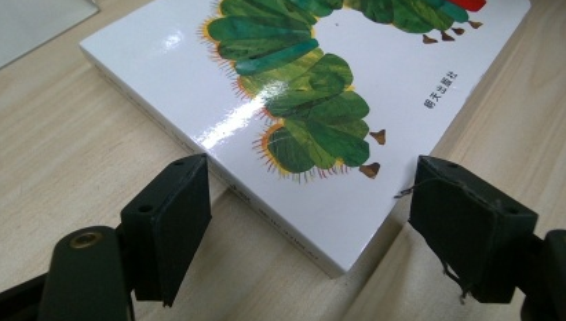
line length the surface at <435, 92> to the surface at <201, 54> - 87 mm
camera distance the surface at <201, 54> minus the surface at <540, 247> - 47 mm
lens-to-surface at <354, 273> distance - 101 mm
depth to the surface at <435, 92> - 109 mm
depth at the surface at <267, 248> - 103 mm
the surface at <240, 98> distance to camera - 100 mm
